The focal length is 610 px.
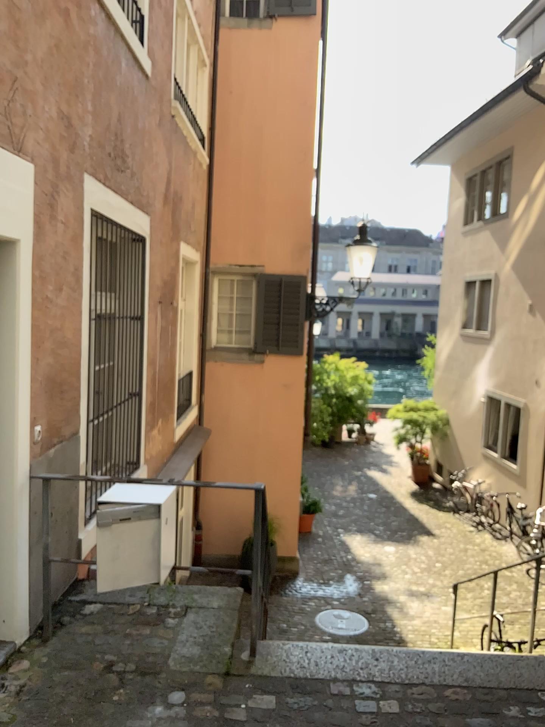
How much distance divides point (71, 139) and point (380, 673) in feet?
10.9

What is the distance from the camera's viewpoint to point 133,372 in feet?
16.1

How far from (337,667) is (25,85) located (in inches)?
127

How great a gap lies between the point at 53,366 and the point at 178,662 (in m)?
1.70

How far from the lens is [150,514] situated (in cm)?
284

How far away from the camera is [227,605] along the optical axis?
3623mm

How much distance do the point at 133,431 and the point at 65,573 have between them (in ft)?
4.61

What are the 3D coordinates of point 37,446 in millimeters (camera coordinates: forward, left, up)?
(3252, 1259, -449)

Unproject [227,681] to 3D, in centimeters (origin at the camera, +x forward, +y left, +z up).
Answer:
(291, 22, -152)

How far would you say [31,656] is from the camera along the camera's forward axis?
121 inches

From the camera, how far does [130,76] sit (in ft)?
15.4

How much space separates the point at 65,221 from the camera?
3494 mm

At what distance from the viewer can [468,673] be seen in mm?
3082

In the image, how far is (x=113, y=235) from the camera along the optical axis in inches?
177

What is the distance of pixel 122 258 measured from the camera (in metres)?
4.65

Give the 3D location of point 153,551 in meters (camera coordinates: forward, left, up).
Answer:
(2.86, 0.56, -0.89)

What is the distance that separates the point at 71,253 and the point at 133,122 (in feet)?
5.57
